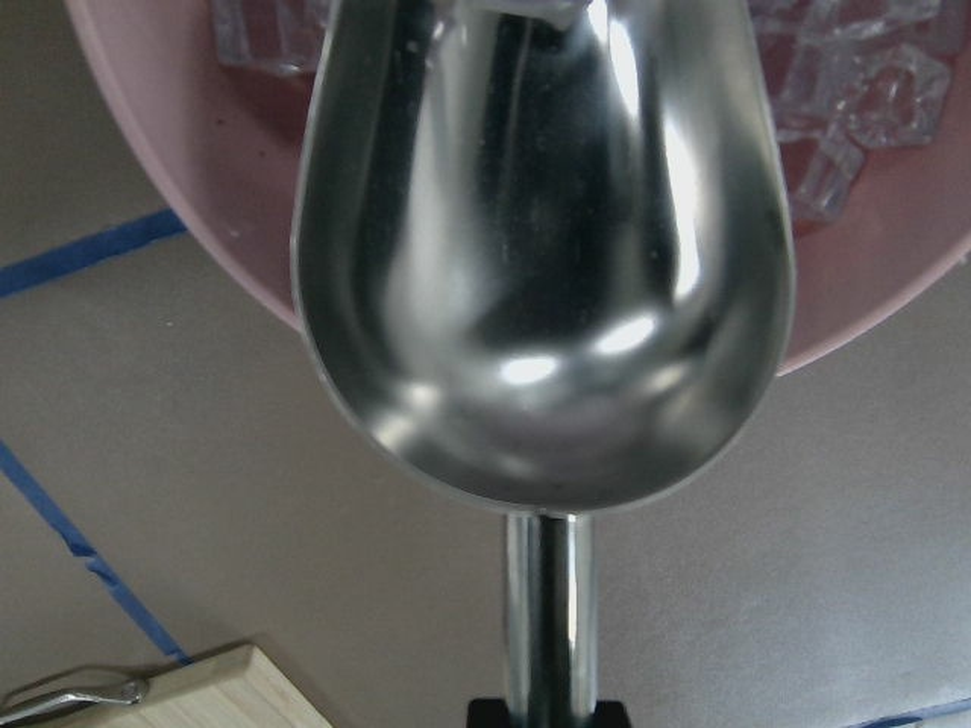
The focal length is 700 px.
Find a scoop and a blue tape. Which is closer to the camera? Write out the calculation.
Scoop: at (543, 243), depth ≈ 11.8 cm
Blue tape: at (79, 546), depth ≈ 31.9 cm
Depths: 11.8 < 31.9
Closer to the camera: scoop
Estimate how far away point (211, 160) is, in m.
0.155
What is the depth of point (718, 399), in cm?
12.9
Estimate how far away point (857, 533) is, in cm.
32.7
